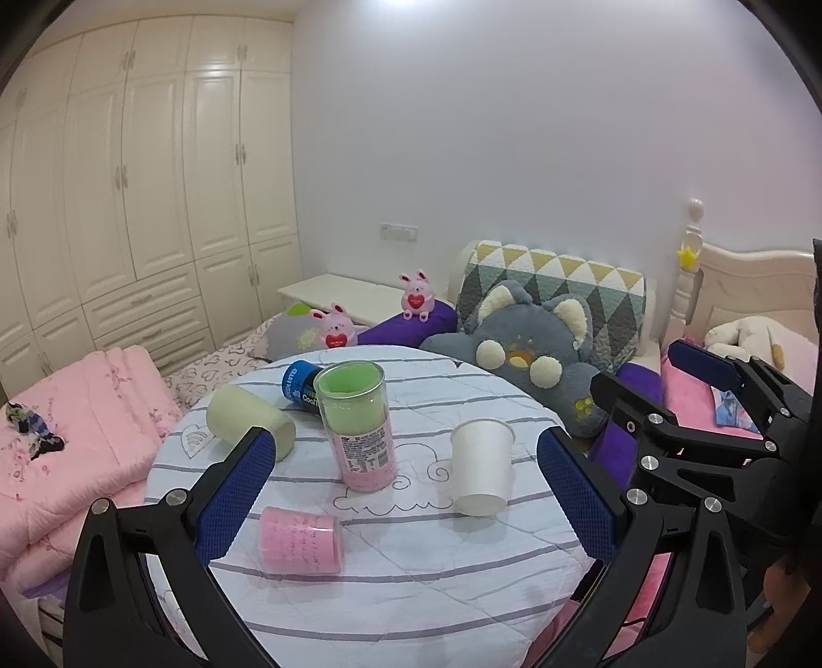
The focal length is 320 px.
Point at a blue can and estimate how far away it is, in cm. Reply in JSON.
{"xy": [301, 387], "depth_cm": 41.2}
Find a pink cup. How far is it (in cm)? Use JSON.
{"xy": [301, 539], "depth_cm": 20.9}
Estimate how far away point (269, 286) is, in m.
2.03
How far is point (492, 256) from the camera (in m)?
1.09
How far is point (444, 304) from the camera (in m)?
1.15
